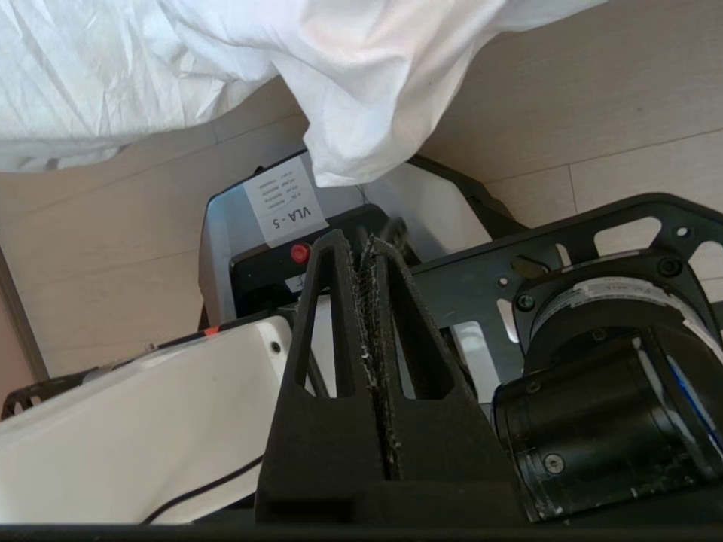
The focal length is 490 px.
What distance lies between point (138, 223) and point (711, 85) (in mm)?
1078

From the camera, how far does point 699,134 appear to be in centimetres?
72.0

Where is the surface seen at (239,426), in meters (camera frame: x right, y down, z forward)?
(-0.095, 0.121, 0.370)

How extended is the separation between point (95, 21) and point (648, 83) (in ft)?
2.351

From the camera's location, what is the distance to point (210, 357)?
367mm

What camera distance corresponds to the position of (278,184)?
0.657 meters

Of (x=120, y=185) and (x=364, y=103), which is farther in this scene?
(x=120, y=185)

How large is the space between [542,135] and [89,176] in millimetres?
979

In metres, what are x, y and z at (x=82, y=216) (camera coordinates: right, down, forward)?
(-0.695, -0.136, 1.152)

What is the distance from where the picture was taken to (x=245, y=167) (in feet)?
3.054

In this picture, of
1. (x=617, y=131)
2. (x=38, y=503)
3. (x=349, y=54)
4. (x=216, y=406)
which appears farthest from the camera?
(x=617, y=131)

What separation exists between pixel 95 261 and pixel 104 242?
2.95 inches

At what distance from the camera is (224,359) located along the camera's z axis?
377mm

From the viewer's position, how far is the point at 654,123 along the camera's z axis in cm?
73.3

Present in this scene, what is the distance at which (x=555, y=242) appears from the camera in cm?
40.0

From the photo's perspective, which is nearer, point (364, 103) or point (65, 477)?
point (364, 103)

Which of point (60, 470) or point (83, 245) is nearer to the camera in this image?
point (60, 470)

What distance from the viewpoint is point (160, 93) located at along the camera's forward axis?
15.06 inches

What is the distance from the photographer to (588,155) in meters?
0.777

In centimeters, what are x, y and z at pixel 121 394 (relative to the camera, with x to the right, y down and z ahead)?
(-15.6, 8.0, 30.3)

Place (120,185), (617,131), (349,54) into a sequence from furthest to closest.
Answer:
(120,185), (617,131), (349,54)

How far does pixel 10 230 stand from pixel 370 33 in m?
1.506

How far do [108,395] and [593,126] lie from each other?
0.751 meters
